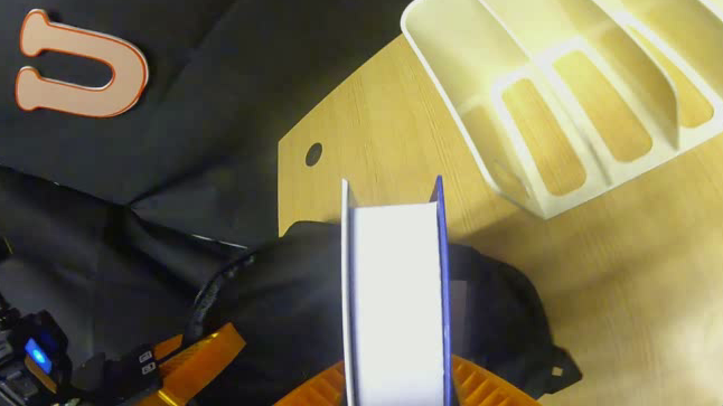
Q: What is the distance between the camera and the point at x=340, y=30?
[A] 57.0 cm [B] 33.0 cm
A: A
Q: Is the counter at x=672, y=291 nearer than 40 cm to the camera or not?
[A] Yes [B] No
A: A
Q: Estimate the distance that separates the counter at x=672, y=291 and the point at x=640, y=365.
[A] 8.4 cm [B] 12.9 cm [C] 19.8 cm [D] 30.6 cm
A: A
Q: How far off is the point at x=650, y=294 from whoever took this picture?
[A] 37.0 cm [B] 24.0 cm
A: B
